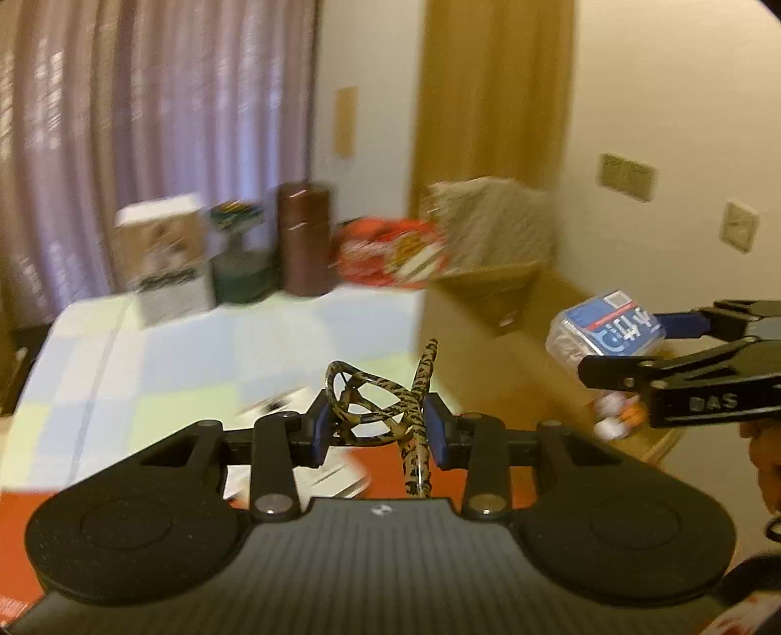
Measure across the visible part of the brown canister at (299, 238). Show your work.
True size ~ 9.1 cm
Endpoints: (278, 240), (330, 237)
Size in pixels = sqrt((330 - 278)**2 + (240 - 237)**2) = 52 px
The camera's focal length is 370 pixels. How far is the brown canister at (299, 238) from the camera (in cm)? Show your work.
Depth = focal length * true size / size in pixels = 370 * 9.1 / 52 = 64.8 cm
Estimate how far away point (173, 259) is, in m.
0.498
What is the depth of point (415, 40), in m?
0.616
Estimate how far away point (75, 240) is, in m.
1.076
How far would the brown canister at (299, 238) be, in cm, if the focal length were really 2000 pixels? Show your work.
Depth = focal length * true size / size in pixels = 2000 * 9.1 / 52 = 350.0 cm
